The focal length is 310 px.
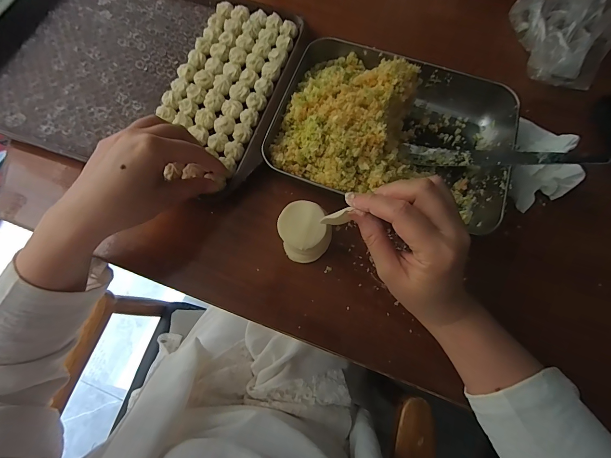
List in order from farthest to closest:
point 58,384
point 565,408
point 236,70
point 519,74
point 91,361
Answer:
point 91,361, point 519,74, point 236,70, point 58,384, point 565,408

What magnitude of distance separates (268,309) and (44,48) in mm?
472

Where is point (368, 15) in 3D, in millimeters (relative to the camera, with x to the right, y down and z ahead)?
(95, -321, 462)

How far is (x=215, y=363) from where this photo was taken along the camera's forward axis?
47.8 cm

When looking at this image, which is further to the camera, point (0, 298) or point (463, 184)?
point (463, 184)

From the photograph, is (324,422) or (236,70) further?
(324,422)

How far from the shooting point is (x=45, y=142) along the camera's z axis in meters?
0.370

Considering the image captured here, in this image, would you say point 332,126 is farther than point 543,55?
No

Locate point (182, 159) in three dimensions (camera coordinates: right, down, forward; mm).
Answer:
(-115, -64, 285)

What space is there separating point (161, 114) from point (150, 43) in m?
0.138

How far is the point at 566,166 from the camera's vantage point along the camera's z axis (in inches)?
13.44

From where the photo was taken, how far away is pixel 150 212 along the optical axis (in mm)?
280

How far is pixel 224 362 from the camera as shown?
0.482 m

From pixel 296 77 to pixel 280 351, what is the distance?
0.380 metres

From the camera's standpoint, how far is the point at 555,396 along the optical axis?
243mm

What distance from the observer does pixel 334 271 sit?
0.328 m

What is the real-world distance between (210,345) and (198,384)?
62 mm

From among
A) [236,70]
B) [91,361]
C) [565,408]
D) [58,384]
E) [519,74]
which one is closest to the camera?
[565,408]

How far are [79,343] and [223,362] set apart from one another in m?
0.207

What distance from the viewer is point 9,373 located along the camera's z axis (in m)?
0.273

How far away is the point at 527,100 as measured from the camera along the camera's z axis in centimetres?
41.5

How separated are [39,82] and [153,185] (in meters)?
0.297

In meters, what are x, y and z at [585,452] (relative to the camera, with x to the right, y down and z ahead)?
(0.212, 0.170, 0.233)
